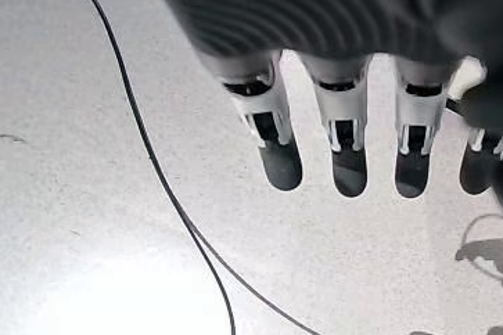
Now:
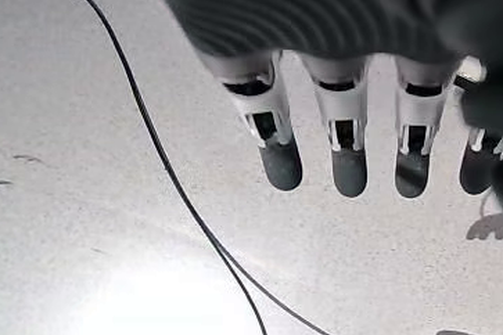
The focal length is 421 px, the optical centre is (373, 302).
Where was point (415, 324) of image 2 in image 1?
[385, 324]
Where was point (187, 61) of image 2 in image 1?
[180, 56]
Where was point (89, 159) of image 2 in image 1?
[74, 143]
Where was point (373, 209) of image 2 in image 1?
[351, 211]
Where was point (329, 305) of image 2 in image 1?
[302, 300]
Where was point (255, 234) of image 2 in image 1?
[234, 227]
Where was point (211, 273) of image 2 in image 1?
[188, 262]
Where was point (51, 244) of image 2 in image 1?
[29, 223]
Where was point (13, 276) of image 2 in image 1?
out of view
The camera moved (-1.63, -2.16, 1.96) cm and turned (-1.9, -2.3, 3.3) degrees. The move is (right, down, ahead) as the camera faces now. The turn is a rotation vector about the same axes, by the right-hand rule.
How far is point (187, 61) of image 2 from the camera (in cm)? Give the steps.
Match in image 1: (180, 56)
Lens distortion: too large to triangulate
Depth ≈ 62.9 cm
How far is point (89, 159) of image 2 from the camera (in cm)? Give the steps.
Match in image 1: (74, 143)
Lens distortion: too large to triangulate
Depth ≈ 60.7 cm
